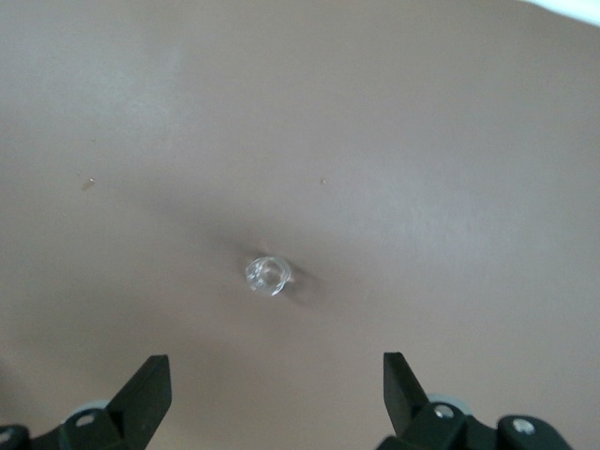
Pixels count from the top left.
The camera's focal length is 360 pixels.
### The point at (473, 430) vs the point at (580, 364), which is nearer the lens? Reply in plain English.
Depth-wise, of the point at (473, 430) and the point at (580, 364), the nearer is the point at (473, 430).

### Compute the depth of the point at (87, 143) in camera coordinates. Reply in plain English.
The point at (87, 143) is at a depth of 22.4 inches.

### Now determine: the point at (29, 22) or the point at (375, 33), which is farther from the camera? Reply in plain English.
In terms of distance to the camera, between the point at (29, 22) and the point at (375, 33) the larger belongs to the point at (29, 22).

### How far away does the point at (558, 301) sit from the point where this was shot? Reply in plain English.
The distance between the camera and the point at (558, 301) comes out to 18.6 inches.

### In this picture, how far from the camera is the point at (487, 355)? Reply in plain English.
The z-distance from the camera to the point at (487, 355) is 19.1 inches.

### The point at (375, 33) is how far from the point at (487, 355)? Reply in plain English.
The point at (487, 355) and the point at (375, 33) are 18.4 inches apart.

